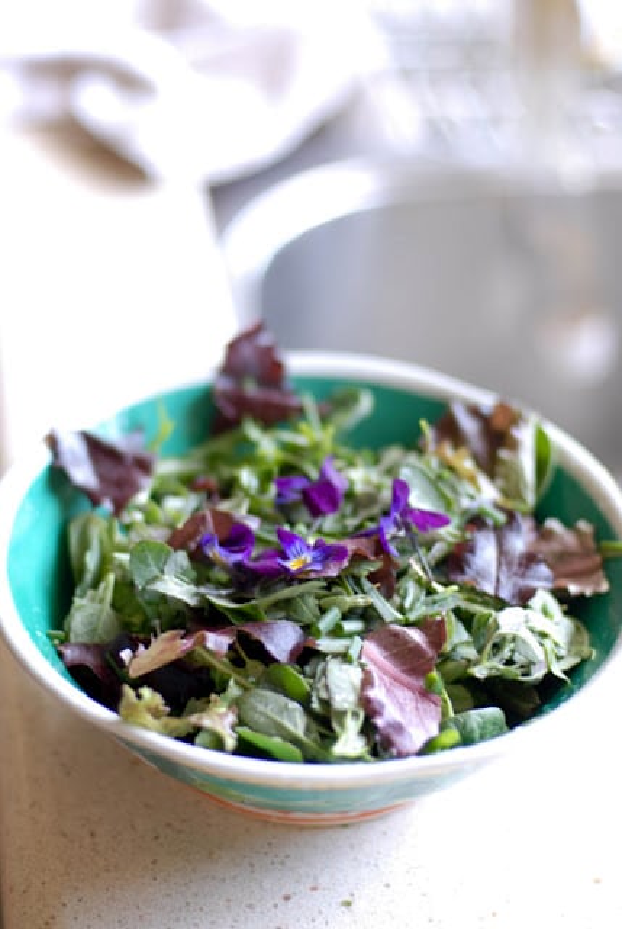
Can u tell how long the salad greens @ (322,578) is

192 millimetres

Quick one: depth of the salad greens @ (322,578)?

627 millimetres

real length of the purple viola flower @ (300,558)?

35 millimetres

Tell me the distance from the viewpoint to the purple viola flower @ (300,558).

628 millimetres

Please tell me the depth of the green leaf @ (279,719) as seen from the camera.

591 millimetres

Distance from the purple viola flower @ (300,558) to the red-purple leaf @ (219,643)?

47 millimetres

